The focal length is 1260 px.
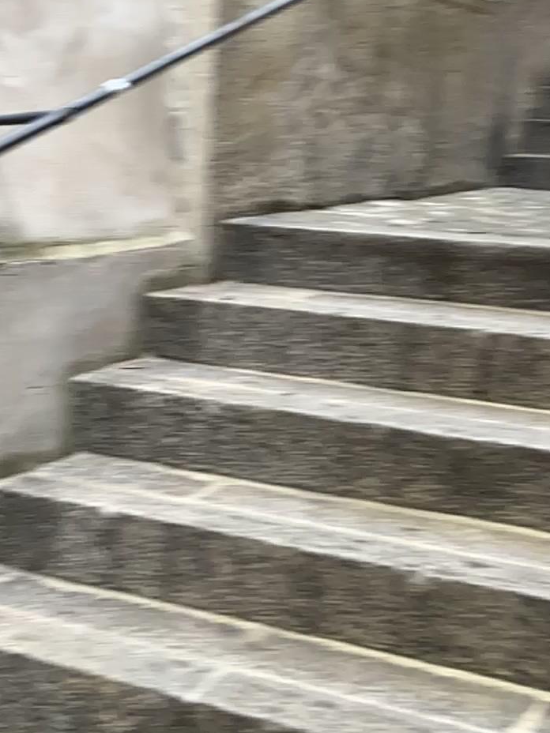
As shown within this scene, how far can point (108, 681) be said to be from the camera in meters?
2.05

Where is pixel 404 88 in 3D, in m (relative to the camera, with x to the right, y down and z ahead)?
(0.47, -1.00, 4.48)

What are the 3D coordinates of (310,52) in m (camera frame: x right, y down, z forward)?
(0.11, -0.94, 3.75)

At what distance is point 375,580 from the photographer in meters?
2.15

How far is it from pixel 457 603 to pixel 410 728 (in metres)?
0.25

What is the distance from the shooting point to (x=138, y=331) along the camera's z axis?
116 inches

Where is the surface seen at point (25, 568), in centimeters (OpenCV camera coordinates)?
(-48, 39, 244)

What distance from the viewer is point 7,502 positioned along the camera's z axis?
246 centimetres

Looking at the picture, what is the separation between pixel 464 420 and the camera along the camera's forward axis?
2.48m

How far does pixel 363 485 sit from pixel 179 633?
0.46 meters

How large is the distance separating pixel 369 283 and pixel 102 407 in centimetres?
71

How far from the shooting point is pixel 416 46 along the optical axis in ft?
14.9

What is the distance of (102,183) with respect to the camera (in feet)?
9.67

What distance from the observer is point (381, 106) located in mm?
4302

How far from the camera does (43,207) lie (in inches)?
108
